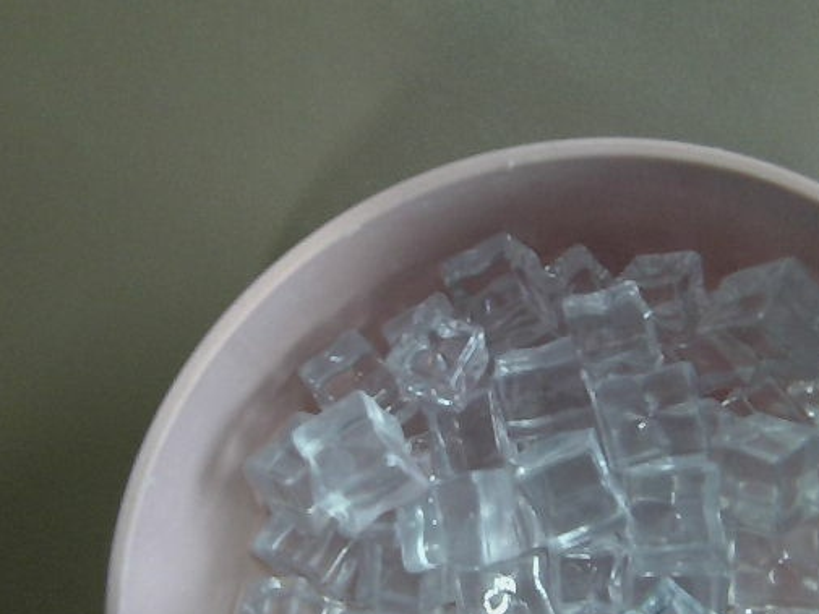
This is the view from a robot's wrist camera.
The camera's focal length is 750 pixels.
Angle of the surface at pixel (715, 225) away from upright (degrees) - 11 deg
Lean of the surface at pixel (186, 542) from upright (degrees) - 11 deg
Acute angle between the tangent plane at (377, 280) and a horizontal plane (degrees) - 75 deg
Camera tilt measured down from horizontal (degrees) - 88 deg
